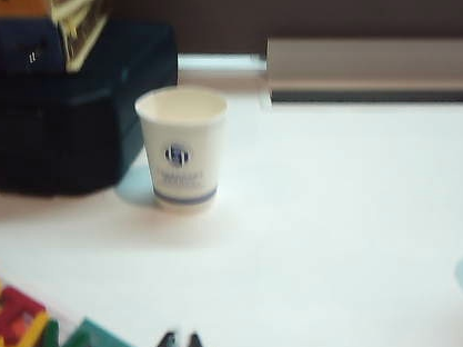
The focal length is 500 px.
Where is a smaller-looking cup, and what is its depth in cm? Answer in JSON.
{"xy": [182, 146], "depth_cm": 37.5}
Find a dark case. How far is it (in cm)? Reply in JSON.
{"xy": [9, 122], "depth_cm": 40.5}
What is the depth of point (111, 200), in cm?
43.0
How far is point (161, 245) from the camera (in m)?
0.38
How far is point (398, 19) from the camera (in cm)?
70.1
